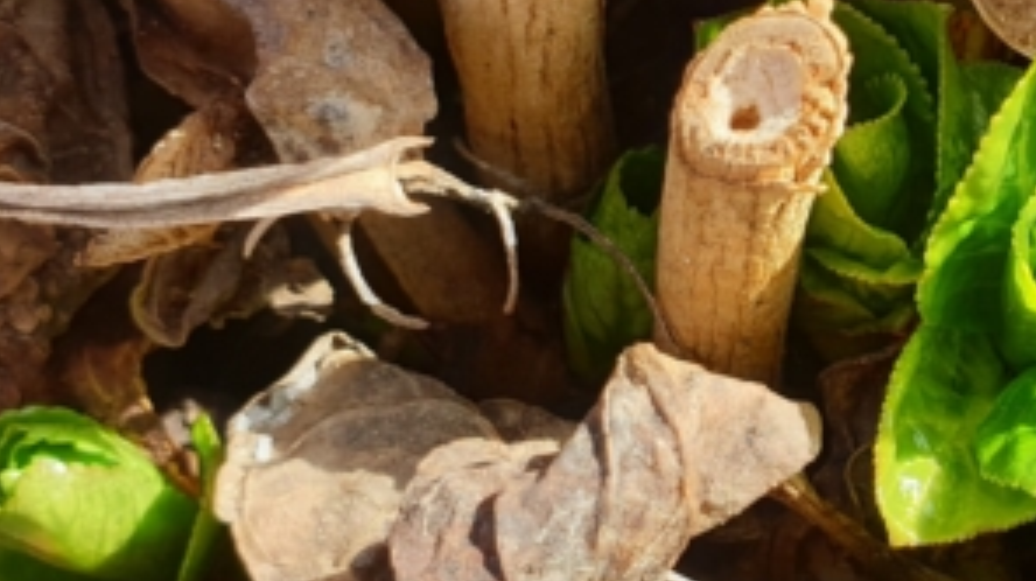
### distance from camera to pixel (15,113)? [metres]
About 0.306 m.

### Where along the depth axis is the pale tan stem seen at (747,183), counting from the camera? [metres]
About 0.272 m.

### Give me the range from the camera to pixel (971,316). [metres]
About 0.297 m.

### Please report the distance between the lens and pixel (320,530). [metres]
About 0.294 m.

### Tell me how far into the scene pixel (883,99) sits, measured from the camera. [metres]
About 0.300 m.

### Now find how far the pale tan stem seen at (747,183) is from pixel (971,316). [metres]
About 0.035 m.

